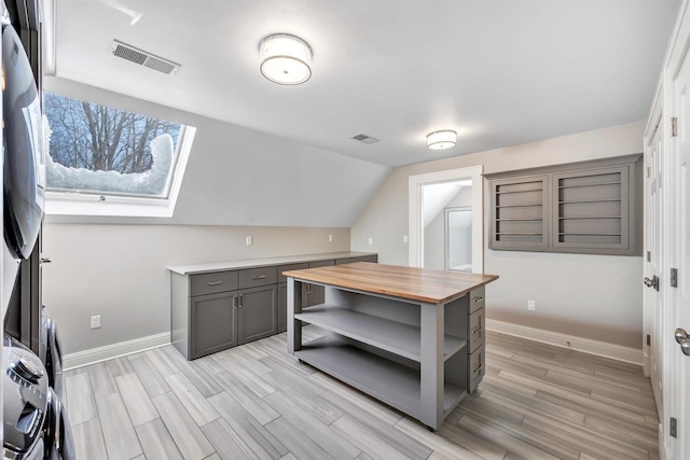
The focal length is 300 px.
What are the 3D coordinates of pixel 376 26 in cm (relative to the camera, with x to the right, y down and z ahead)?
(16, -101, 150)

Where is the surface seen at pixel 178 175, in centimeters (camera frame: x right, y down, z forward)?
(-168, -56, 308)

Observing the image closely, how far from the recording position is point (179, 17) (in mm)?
1445

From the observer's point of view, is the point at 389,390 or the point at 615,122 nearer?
the point at 389,390

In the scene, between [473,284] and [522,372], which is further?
[522,372]

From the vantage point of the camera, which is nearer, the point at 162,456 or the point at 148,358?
the point at 162,456

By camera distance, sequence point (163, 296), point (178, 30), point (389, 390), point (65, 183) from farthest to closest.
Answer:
point (163, 296)
point (65, 183)
point (389, 390)
point (178, 30)

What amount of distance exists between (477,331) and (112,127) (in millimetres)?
3463

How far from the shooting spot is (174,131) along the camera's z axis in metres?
2.89

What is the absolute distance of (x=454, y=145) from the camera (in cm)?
330

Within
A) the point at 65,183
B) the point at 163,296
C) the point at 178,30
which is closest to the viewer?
the point at 178,30

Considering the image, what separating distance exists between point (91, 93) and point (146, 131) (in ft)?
2.15

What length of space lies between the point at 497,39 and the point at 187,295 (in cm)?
310

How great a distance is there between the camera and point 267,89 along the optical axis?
7.08ft

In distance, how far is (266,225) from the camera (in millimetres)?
4191

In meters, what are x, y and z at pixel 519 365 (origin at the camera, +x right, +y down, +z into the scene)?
(1.59, 1.24, 2.78)

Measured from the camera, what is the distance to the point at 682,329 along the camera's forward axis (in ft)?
4.02

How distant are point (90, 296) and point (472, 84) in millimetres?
3651

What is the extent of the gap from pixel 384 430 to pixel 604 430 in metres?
1.38

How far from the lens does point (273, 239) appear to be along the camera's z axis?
171 inches

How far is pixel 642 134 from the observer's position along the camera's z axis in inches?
109

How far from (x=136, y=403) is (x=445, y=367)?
2.29 m

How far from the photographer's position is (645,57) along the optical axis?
1.76 m
